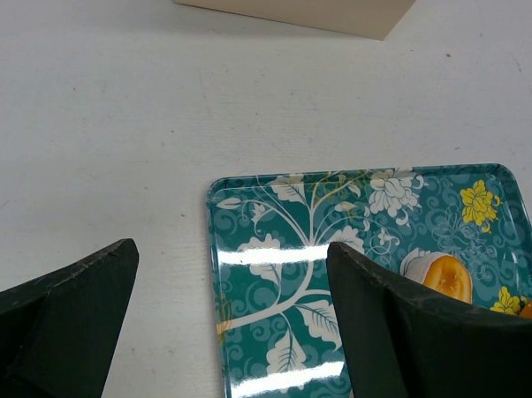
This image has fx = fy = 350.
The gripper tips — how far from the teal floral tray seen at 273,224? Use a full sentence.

The gap between the jaw tips and the teal floral tray seen at 273,224 is about 22.0 centimeters.

